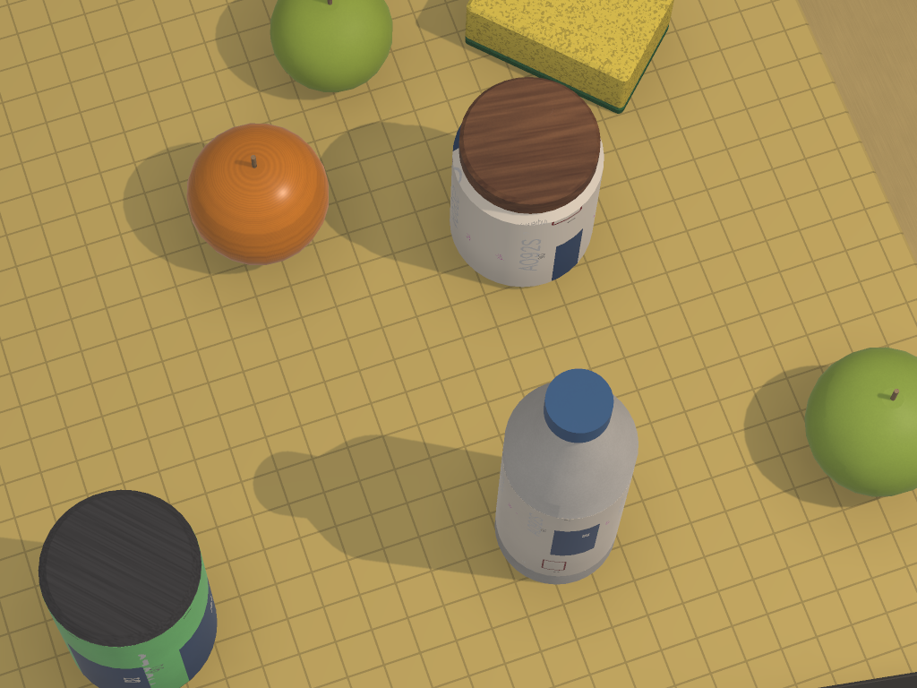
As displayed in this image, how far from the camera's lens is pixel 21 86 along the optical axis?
1.34 m

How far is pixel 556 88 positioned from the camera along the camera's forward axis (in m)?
1.23

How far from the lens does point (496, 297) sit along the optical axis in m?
1.30

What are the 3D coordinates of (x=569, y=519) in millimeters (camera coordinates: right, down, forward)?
(51, 80, 1140)

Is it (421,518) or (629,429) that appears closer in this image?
(629,429)

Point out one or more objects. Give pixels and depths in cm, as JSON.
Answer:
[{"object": "bottle", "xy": [564, 477], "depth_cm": 111.1}, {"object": "can", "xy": [129, 591], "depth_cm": 112.2}]

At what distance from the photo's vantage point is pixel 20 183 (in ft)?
4.32

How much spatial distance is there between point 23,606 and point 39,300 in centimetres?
16.4

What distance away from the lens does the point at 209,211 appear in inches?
49.33

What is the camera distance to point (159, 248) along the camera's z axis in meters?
1.30

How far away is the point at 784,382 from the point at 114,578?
0.37m

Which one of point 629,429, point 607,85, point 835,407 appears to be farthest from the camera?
point 607,85

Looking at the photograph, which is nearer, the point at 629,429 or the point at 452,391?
the point at 629,429

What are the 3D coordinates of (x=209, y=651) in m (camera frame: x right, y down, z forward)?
(-0.122, 0.151, 1.218)

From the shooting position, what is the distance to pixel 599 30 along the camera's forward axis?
1.31 metres

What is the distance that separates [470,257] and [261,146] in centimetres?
12.3

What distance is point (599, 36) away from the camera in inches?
51.55

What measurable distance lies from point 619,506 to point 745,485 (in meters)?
0.12
